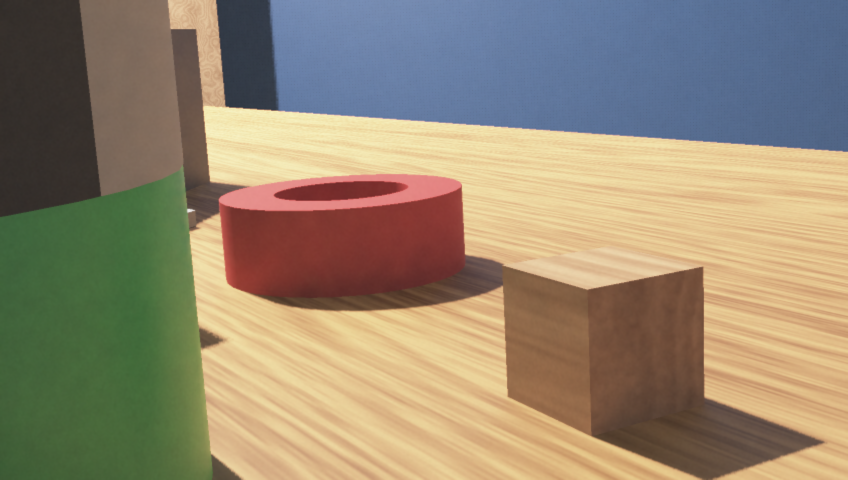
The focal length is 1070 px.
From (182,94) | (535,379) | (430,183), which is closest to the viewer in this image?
(535,379)

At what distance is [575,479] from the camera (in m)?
0.13

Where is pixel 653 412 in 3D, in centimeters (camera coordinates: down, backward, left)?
(2.4, -14.7, -3.2)

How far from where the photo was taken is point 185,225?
0.414ft

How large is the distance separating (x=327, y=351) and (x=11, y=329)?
0.315 feet

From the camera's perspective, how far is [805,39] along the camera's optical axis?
2.76m

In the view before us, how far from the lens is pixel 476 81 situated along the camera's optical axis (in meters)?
2.82

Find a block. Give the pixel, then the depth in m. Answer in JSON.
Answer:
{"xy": [604, 337], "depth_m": 0.141}

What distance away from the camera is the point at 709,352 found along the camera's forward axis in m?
0.18

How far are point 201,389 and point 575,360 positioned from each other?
49 millimetres

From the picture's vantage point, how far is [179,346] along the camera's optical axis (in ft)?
0.39

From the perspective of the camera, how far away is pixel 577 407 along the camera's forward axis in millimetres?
144

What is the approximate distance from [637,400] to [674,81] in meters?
2.76

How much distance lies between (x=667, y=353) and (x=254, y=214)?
0.11 meters

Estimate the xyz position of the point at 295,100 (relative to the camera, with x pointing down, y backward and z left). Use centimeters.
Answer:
(-37.2, -284.7, 34.3)

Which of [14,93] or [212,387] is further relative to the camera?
[212,387]

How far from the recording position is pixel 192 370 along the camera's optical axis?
124 millimetres

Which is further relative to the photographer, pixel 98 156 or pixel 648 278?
pixel 648 278
